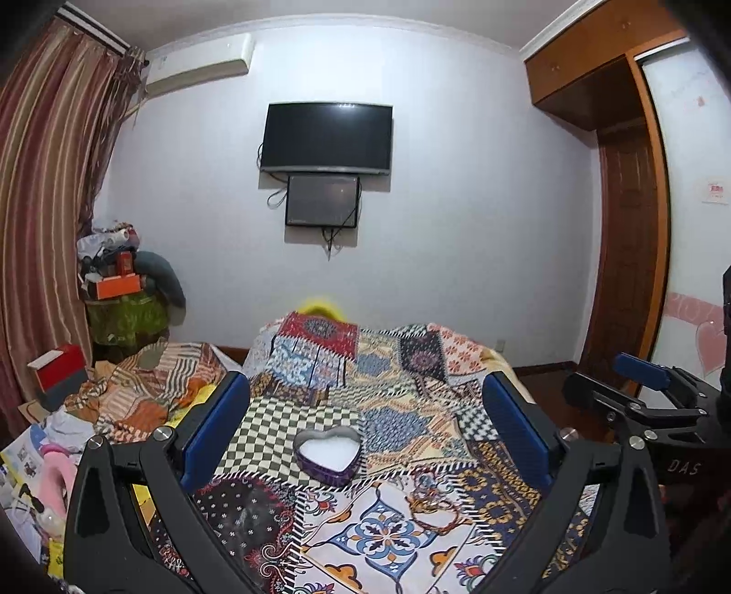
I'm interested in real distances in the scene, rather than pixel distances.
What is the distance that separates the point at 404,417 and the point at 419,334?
0.51 m

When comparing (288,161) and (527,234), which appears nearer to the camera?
(288,161)

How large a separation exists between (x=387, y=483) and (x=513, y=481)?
182 mm

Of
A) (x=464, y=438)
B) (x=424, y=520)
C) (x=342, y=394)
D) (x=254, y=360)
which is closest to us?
(x=424, y=520)

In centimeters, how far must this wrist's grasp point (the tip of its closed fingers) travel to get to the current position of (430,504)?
25.4

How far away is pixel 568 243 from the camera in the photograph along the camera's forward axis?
167.0cm

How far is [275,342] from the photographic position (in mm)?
738

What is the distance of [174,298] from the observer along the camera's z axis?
145.6cm

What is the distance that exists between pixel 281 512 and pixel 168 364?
3.095 ft

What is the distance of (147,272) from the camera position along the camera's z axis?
1236 millimetres

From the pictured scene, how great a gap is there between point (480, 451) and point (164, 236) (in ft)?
6.35

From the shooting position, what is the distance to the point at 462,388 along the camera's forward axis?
29.07 inches

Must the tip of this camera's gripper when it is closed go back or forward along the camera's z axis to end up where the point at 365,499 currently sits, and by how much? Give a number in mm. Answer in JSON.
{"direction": "forward", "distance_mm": 137}

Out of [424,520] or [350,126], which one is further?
[350,126]

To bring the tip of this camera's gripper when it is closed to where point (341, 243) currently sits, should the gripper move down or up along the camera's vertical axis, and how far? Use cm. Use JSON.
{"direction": "up", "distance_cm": 32.1}

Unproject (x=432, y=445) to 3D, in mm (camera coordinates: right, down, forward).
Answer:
(98, 223, 364)

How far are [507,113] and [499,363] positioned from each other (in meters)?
1.70

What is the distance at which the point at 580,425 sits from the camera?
46.98 inches

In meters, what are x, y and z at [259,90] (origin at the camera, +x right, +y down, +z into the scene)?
(-0.674, -1.284, 1.325)

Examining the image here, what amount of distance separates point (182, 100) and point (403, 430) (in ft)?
7.28

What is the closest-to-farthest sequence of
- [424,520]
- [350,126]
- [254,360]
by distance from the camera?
[424,520], [254,360], [350,126]

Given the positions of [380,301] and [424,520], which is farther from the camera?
[380,301]

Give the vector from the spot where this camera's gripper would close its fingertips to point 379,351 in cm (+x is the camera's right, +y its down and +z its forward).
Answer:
(4.1, 14.8, 75.9)

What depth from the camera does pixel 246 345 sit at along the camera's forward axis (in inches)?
64.50

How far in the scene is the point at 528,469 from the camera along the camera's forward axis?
0.07 metres

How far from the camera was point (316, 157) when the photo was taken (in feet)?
4.54

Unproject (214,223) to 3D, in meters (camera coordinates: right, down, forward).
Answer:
(-0.911, -0.428, 1.471)
